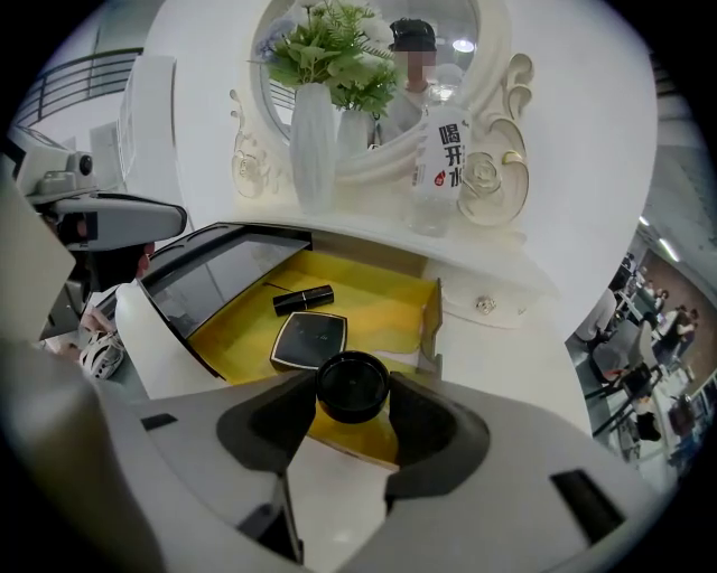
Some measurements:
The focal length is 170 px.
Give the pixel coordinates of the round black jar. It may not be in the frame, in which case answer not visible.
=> (x=352, y=384)
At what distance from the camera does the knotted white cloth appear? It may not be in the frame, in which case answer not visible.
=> not visible
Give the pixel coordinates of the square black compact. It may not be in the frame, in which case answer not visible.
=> (x=309, y=339)
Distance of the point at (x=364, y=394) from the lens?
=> 3.7 inches from the camera.
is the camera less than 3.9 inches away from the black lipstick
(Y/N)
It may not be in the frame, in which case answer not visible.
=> N
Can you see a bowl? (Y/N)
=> N
